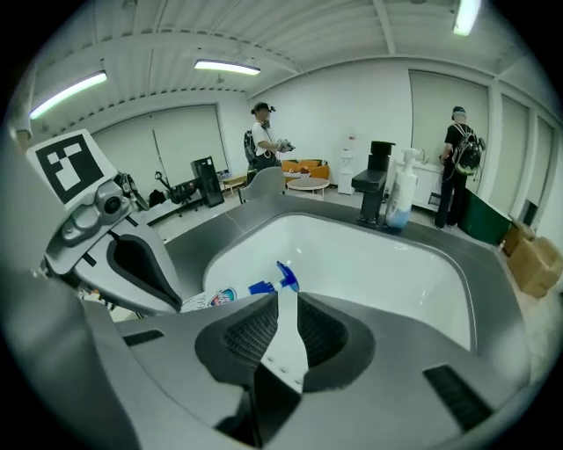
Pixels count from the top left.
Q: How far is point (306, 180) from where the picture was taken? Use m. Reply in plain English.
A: I'd say 2.13 meters.
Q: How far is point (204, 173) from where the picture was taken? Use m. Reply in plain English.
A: I'd say 2.58 meters.
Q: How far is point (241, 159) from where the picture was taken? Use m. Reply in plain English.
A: I'd say 3.91 meters.
